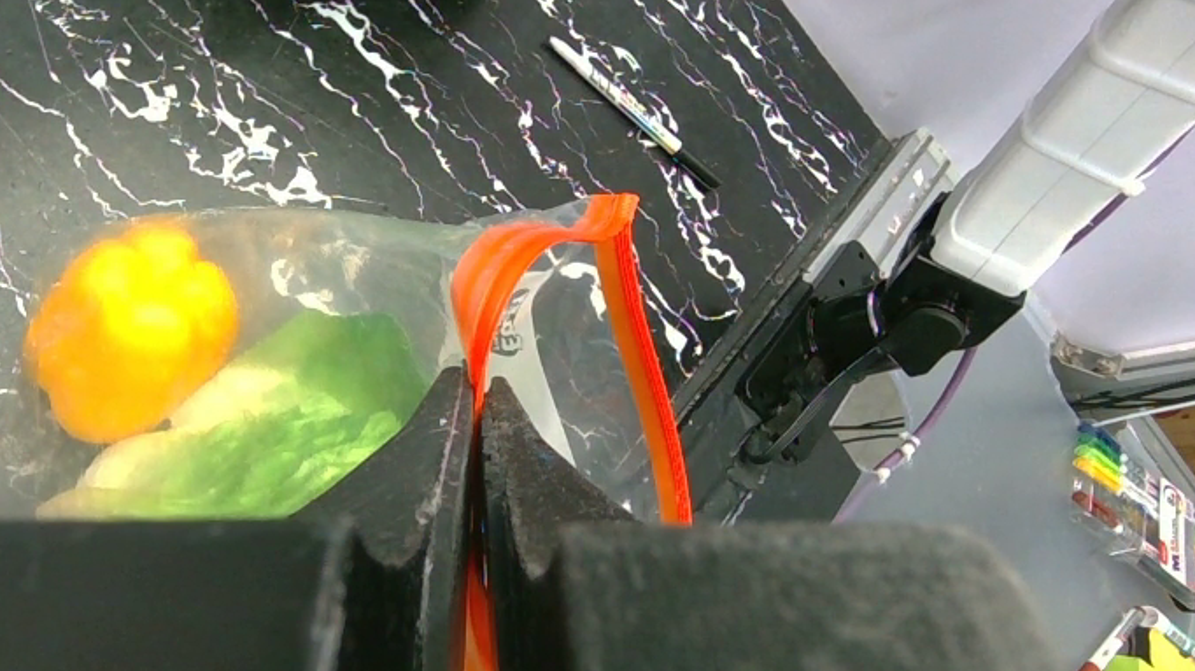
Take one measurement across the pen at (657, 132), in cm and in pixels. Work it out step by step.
Actual span ≈ 16.3 cm
Edges: (553, 37), (718, 187)
Span in the image = √((718 − 553)² + (187 − 37)²) = 223 px
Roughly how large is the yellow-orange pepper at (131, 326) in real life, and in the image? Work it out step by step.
Actual span ≈ 7.7 cm
Edges: (52, 400), (204, 261)
Span in the image = √((204 − 52)² + (400 − 261)²) = 206 px
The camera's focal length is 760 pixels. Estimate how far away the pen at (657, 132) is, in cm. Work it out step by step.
Depth = focal length × actual span ÷ span in the image = 760 × 16.3 ÷ 223 = 55.6 cm
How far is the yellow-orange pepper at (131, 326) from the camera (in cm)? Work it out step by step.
Depth = focal length × actual span ÷ span in the image = 760 × 7.7 ÷ 206 = 28.4 cm
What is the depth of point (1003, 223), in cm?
40.1
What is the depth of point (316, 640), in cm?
3.2
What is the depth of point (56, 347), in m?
0.284
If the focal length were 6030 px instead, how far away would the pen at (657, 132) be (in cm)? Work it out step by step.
Depth = focal length × actual span ÷ span in the image = 6030 × 16.3 ÷ 223 = 440.8 cm
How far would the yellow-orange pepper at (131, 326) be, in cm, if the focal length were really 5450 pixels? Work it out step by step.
Depth = focal length × actual span ÷ span in the image = 5450 × 7.7 ÷ 206 = 203.7 cm
